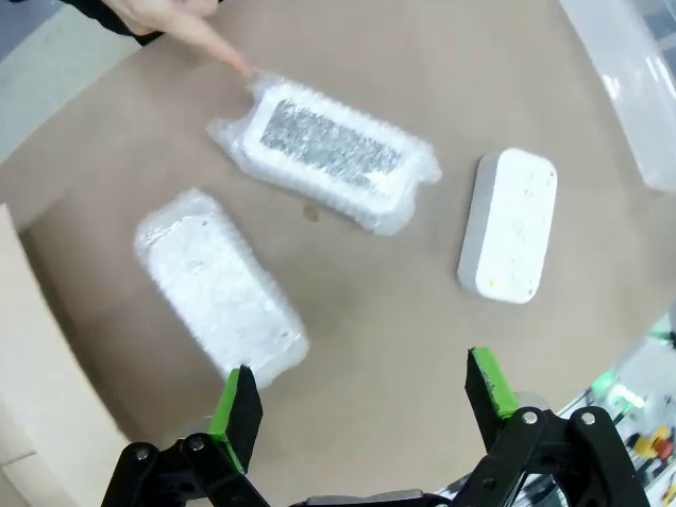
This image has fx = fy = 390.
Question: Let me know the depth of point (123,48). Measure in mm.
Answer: 1106 millimetres

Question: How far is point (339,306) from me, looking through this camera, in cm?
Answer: 36.1 centimetres

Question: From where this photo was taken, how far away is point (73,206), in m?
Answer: 0.329 metres

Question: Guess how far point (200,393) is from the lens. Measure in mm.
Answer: 356 millimetres

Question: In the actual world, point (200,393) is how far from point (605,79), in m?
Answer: 0.599 metres

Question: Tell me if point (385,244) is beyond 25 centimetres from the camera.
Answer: yes

